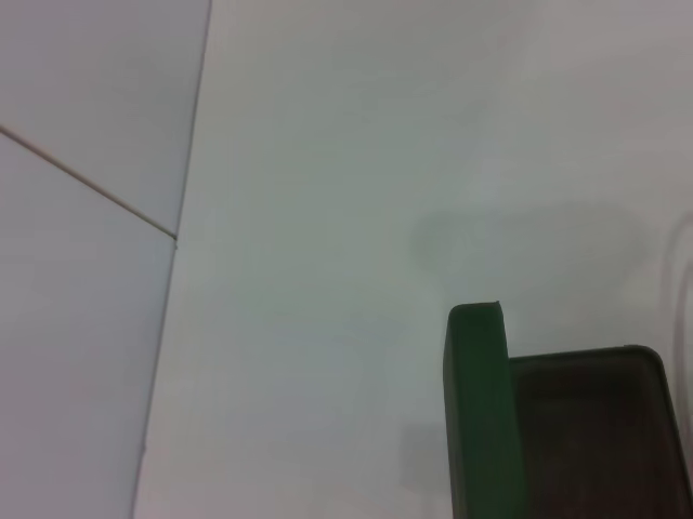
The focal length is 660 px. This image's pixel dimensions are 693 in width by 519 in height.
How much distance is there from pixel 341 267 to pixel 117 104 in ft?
0.582

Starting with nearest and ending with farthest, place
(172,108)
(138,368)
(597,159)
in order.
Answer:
1. (597,159)
2. (138,368)
3. (172,108)

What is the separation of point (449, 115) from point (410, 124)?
2.4 centimetres

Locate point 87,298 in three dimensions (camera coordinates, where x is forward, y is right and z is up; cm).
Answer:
(36.0, -13.7, -1.9)

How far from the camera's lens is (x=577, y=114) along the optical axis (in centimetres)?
32.9

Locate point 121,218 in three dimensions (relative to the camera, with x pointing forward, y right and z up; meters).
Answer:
(0.395, -0.130, 0.026)

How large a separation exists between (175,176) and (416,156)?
6.80 inches

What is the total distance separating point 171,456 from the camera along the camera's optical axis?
1.200 feet

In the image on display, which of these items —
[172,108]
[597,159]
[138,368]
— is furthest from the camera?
[172,108]

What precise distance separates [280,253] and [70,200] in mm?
118

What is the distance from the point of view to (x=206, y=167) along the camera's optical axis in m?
0.452

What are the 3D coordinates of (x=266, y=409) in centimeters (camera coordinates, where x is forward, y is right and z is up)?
(34.9, -3.8, -7.7)

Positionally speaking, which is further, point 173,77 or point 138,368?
point 173,77

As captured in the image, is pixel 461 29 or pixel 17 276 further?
pixel 461 29

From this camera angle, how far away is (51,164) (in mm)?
355

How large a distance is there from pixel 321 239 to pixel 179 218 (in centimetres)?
11.7

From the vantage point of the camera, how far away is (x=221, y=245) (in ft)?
1.358

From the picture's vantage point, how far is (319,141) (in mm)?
411

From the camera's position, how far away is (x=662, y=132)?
30.3 cm

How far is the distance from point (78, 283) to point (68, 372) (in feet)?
0.157

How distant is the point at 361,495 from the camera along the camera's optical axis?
30.4 cm

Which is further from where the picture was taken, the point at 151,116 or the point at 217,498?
the point at 151,116

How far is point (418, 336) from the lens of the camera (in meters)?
0.322
